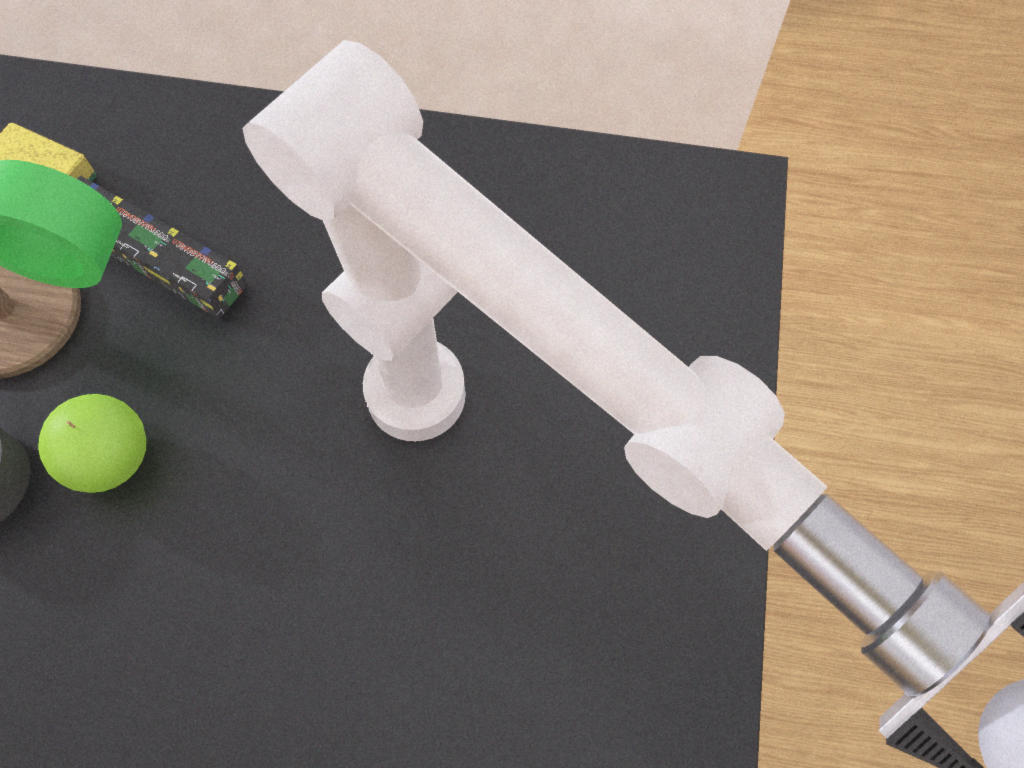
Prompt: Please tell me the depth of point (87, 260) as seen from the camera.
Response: 706 millimeters.

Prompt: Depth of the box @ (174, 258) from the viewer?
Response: 820 millimeters.

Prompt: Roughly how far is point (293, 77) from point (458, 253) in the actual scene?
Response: 990 millimeters.

